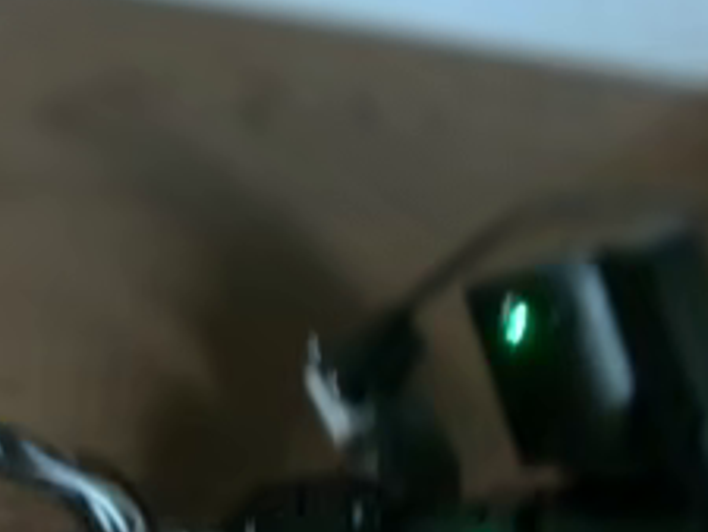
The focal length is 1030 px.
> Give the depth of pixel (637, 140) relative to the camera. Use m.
0.909
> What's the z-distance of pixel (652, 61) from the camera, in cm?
95.8
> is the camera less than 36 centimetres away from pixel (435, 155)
No
